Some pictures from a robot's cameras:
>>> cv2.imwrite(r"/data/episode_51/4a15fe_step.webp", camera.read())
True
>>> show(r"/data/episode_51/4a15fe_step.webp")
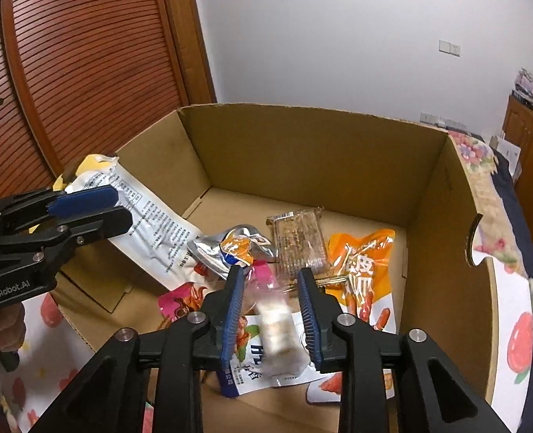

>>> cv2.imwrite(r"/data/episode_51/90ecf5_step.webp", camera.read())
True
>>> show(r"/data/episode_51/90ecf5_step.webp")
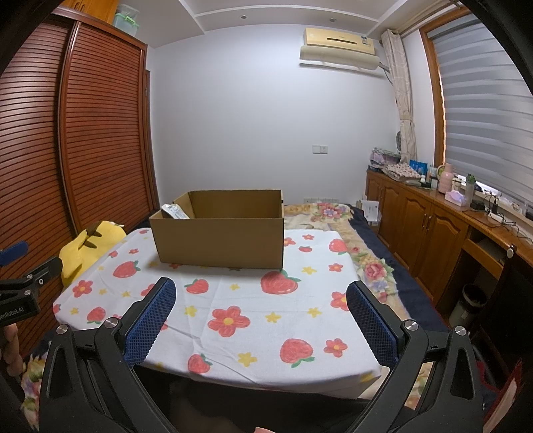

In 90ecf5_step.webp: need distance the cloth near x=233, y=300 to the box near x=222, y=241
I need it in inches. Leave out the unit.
5
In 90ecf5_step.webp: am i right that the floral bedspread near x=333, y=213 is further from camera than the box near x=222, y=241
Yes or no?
Yes.
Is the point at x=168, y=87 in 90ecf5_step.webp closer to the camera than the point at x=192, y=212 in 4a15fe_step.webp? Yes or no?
No.
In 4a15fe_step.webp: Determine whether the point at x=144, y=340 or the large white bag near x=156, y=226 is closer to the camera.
point at x=144, y=340
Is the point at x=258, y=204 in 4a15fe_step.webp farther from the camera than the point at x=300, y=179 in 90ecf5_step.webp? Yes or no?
No.
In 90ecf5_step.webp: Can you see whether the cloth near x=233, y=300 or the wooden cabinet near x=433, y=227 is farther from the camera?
wooden cabinet
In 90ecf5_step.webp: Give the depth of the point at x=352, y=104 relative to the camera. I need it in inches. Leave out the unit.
74
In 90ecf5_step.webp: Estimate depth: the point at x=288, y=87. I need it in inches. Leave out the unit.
74
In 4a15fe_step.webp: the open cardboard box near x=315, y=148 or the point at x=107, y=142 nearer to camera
open cardboard box near x=315, y=148
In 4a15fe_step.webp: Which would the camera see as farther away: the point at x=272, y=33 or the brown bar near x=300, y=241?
point at x=272, y=33
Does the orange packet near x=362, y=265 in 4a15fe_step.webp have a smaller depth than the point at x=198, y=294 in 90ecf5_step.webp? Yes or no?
Yes.
